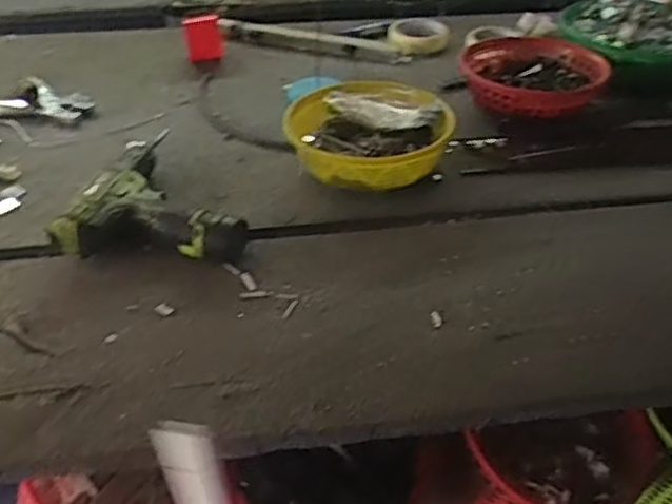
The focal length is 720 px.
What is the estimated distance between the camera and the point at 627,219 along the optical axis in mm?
779

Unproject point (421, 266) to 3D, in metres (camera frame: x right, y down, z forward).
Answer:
(0.087, 0.014, 0.726)

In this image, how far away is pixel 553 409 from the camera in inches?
23.51

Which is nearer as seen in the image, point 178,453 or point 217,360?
point 178,453

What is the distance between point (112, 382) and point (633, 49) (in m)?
0.80

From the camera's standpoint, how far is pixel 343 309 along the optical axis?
0.68 meters

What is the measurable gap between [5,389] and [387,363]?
0.32 metres

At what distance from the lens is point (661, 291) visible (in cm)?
68.3

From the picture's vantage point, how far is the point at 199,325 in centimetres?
65.3

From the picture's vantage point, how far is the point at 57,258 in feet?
2.35

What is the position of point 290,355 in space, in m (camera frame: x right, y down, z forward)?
(-0.041, 0.092, 0.634)

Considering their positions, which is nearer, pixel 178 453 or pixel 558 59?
pixel 178 453

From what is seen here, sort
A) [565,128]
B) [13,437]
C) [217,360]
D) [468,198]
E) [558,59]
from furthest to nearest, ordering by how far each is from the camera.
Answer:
1. [558,59]
2. [565,128]
3. [468,198]
4. [217,360]
5. [13,437]

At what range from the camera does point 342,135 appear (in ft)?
2.87

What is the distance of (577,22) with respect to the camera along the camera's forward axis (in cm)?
104.7

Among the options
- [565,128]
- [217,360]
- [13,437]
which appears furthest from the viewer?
[565,128]

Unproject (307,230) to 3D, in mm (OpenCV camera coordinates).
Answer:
(-31, -23, 768)

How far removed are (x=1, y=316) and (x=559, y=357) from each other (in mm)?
510

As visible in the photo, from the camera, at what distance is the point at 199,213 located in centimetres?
71.7

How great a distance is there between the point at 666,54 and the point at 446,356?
0.59 metres

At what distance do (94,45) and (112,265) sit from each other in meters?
0.56

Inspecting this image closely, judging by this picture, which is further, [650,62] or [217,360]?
[650,62]

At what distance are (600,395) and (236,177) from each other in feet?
1.57
